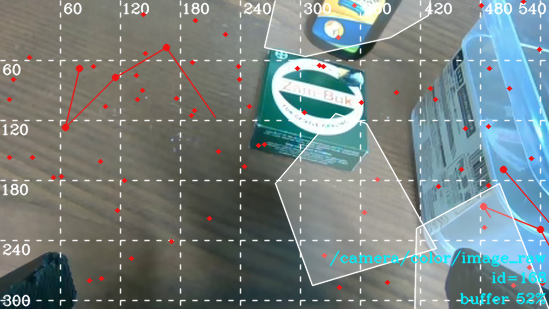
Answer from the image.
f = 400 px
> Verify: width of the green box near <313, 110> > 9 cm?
No
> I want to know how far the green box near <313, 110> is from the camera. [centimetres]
22.7 cm
